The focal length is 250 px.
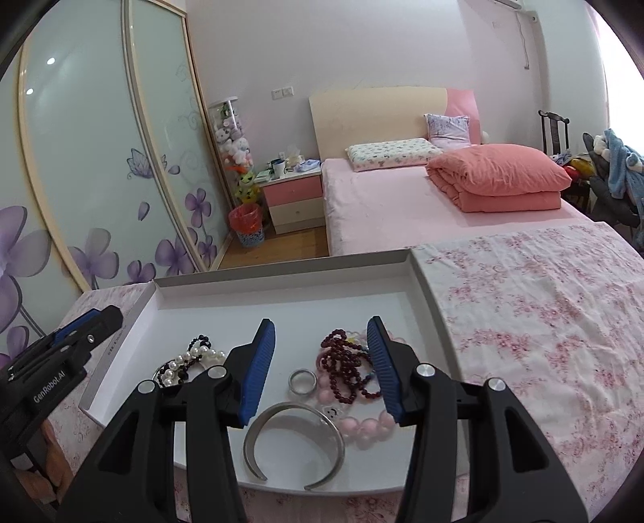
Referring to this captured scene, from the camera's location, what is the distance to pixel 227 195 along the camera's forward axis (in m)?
2.087

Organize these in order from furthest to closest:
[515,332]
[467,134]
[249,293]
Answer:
1. [467,134]
2. [249,293]
3. [515,332]

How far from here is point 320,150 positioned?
6.104 ft

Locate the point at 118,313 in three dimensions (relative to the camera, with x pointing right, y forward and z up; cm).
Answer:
(-15.4, 13.8, -3.9)

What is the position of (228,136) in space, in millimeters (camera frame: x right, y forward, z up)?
(-727, 1664, 974)

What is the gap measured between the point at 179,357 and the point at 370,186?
129.4cm

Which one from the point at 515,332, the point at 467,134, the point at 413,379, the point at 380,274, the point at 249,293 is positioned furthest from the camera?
the point at 467,134

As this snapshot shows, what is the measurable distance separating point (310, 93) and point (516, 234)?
1.962 m

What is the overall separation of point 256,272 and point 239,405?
0.211 metres

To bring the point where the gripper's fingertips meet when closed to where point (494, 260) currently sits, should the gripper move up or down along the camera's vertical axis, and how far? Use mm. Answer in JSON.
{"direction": "up", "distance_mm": 38}

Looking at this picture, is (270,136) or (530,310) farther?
(270,136)

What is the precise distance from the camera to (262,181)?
5.740ft

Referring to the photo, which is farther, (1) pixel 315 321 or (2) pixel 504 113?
(2) pixel 504 113

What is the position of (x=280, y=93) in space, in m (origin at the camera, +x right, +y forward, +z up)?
(-0.334, 1.668, 1.372)

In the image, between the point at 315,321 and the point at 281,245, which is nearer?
the point at 315,321

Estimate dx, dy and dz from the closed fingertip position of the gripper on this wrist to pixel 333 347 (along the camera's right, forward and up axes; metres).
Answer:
(0.008, 0.050, -0.028)

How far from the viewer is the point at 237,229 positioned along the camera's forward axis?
1.832 meters

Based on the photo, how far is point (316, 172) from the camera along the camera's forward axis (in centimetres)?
172.1

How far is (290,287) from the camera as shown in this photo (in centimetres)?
26.6

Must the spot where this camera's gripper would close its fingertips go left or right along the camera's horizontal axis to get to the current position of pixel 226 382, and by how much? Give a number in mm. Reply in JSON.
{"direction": "left", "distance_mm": 32}

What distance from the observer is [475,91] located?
155.9cm

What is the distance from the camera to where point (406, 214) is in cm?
101.8

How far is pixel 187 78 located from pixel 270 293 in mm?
2144

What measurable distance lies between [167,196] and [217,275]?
131.2 cm

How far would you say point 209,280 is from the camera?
276mm

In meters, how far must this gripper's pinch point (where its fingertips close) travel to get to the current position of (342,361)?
0.056

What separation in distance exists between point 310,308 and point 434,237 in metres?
0.753
